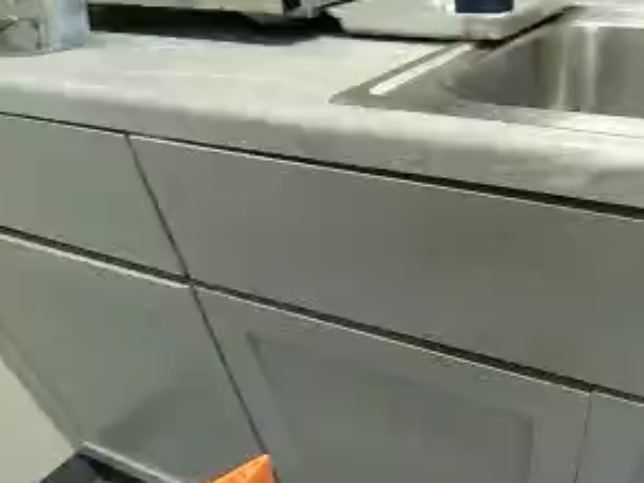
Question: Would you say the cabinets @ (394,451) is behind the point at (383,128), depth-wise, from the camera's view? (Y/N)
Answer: Y.

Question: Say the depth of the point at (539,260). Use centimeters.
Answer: 36.8 centimeters.

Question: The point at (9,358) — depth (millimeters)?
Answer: 1125 millimeters.

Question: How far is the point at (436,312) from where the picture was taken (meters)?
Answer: 0.459 meters.

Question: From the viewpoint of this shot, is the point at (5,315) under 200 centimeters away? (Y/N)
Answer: Y.

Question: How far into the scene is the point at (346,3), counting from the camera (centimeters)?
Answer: 73.0 centimeters.

